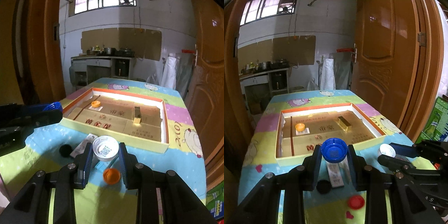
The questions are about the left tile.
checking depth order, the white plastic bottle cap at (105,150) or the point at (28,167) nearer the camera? the white plastic bottle cap at (105,150)
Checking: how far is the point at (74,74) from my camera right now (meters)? 2.125 m
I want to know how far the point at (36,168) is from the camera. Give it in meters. 0.159 m
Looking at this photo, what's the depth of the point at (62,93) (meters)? 0.430 m
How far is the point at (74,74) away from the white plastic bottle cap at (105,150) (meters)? 2.335 m
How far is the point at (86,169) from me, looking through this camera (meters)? 0.076 m
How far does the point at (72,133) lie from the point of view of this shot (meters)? 0.260 m
